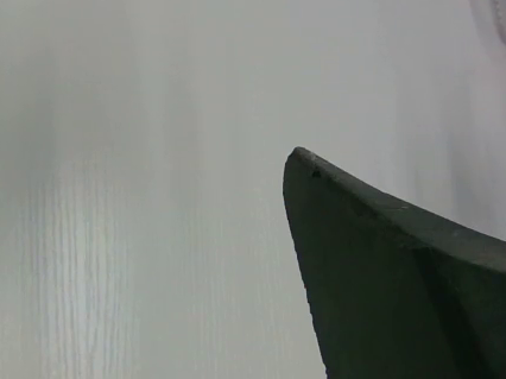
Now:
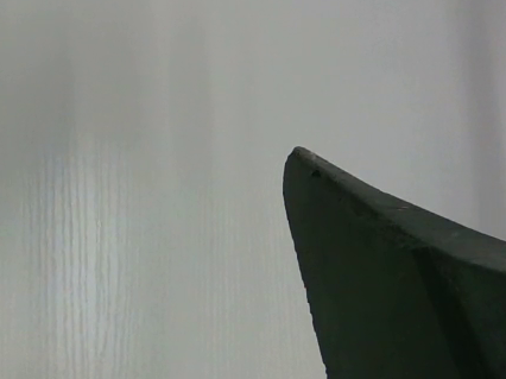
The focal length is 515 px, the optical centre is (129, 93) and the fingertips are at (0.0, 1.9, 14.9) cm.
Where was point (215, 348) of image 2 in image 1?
[204, 345]
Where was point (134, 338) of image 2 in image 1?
[124, 334]
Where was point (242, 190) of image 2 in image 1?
[230, 192]
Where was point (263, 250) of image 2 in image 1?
[251, 249]
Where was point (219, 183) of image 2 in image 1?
[206, 185]
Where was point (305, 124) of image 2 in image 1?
[290, 128]
